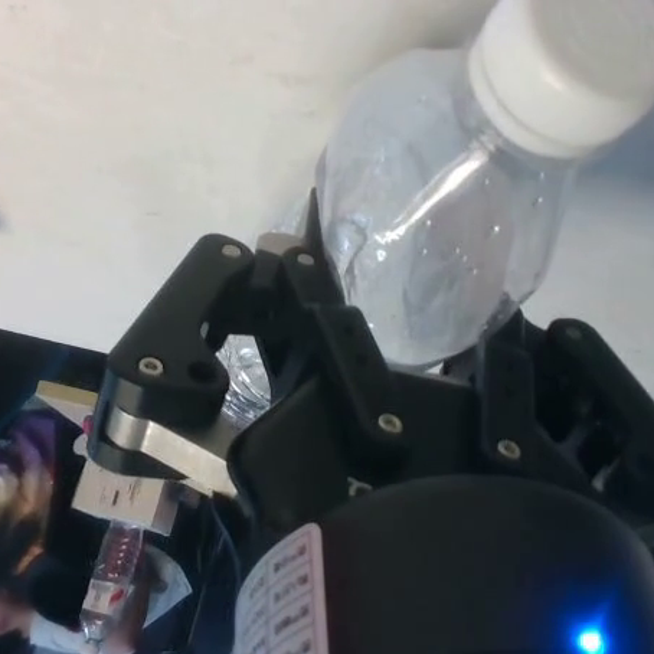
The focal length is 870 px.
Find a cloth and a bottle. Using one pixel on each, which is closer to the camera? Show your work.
Cloth: pixel (46, 634), depth ≈ 284.5 cm
Bottle: pixel (120, 551), depth ≈ 152.0 cm
Comparison: 152.0 < 284.5
Closer to the camera: bottle
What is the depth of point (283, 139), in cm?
29.4
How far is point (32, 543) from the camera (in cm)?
280.3
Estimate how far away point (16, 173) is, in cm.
38.3
